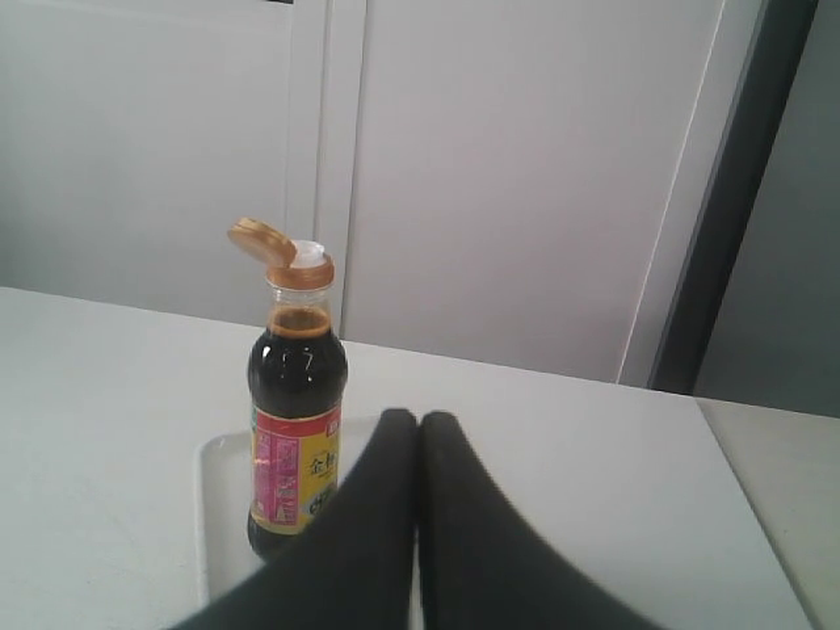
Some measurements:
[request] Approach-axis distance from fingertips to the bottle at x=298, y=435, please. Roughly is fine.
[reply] The approach-axis offset between the TCP and the bottle at x=298, y=435 is 25 centimetres.
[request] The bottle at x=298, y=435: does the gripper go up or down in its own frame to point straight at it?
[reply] In the end effector's frame, pointing straight at the bottle at x=298, y=435 requires the gripper to move down.
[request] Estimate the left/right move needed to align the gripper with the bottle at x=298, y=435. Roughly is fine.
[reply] The TCP must translate sideways to align with the bottle at x=298, y=435, by 7 centimetres left.
